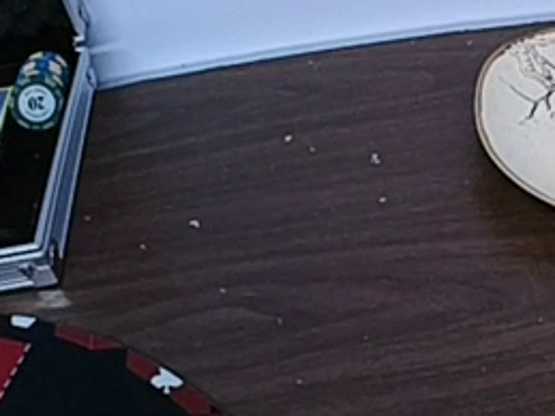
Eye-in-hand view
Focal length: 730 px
Find out if the spot at pixel (136, 136) is farther than 80 cm from the camera -> nope
Determine whether the spot at pixel (78, 209) is located at a distance greater than 31 cm from the camera. -> yep
Based on this photo, what's the distance between the spot at pixel (136, 136) and the spot at pixel (313, 187)? Tell me briefly. -> Close to 13.7 cm.
depth of the spot at pixel (313, 187)
Tell me briefly. -> Somewhere near 41.9 cm.
How far back from the lens is the spot at pixel (393, 331)? Tell me briefly. -> Somewhere near 33.9 cm.
What's the camera's distance to the spot at pixel (386, 7)? Tell me briefly. -> Close to 53.8 cm.
Checking: how far is the spot at pixel (78, 209) from the spot at pixel (386, 7)? Tell me briefly. -> approx 27.6 cm
